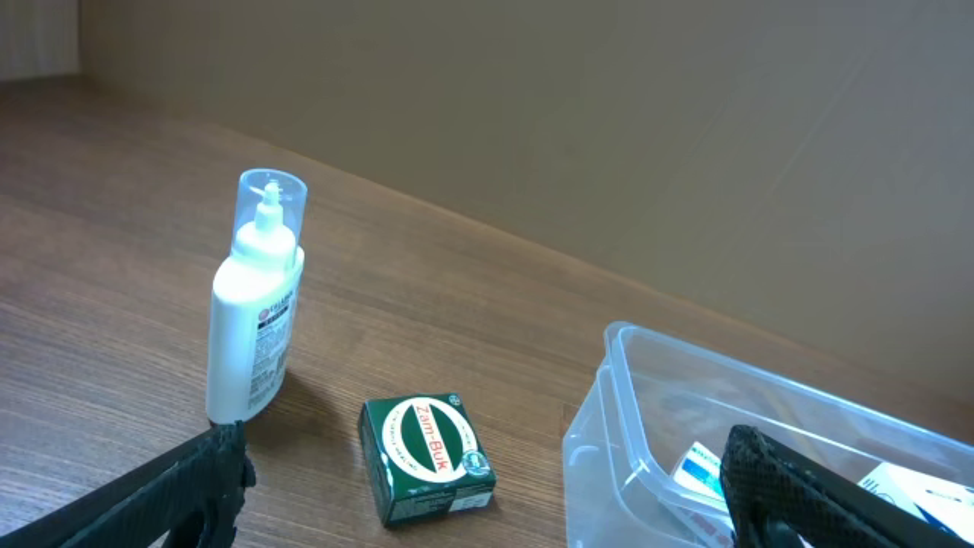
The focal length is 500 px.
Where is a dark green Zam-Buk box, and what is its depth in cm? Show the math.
Position in the image: (431, 474)
Edges: (415, 396), (439, 513)
Size in the image = √((439 − 415)² + (513 − 396)²) = 119 px
Real size ≈ 6.5 cm
Distance = focal length × real size / size in the image = 500 × 6.5 / 119 = 27.3 cm
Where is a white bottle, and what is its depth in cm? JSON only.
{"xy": [259, 274], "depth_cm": 23.0}
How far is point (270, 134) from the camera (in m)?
0.60
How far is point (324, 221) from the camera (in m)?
0.50
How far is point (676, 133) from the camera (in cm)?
55.2
